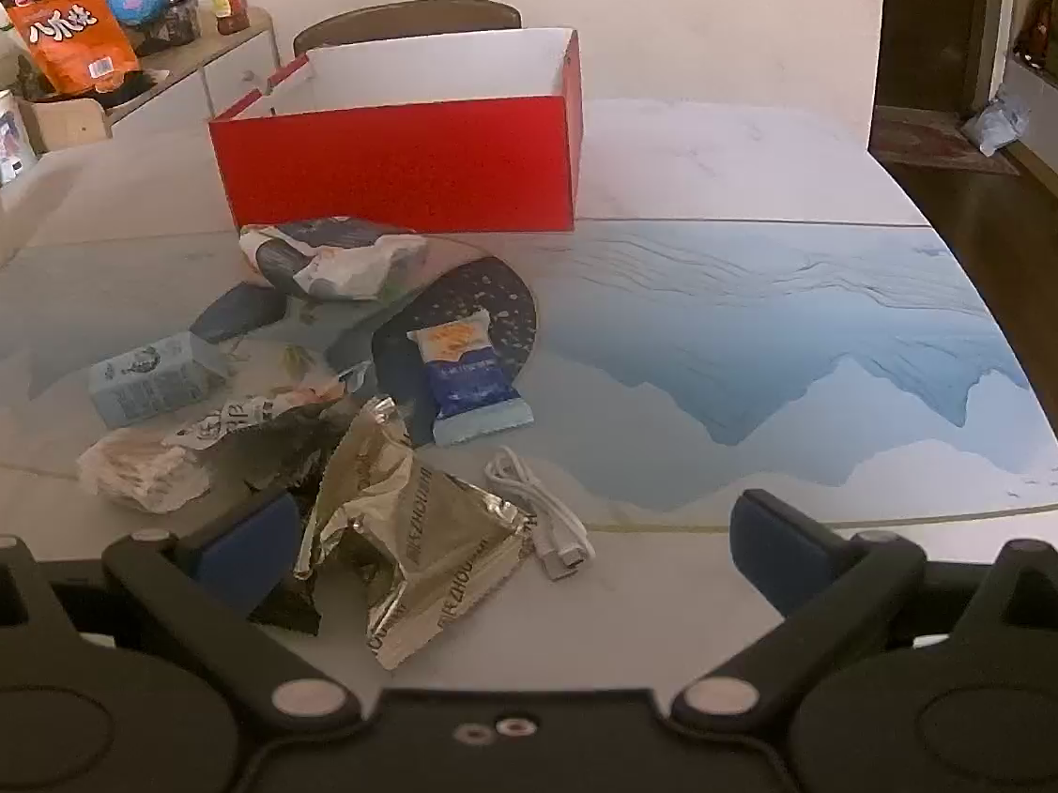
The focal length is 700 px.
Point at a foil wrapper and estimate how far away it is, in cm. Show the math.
Position in the image: (431, 541)
Opposite edges: (323, 479), (474, 605)
Size in the image = √((474 − 323)² + (605 − 479)²) = 197 px
True size ≈ 8.2 cm
Depth = focal length × true size ÷ size in the image = 700 × 8.2 ÷ 197 = 29.1 cm
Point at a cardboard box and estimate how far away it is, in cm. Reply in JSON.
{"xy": [431, 130], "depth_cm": 48.2}
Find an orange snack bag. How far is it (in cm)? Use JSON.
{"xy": [66, 24], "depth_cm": 81.9}
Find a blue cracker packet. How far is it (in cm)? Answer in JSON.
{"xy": [478, 402], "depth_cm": 36.1}
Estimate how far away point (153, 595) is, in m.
0.071
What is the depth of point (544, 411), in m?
0.371
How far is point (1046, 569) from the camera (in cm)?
6.8
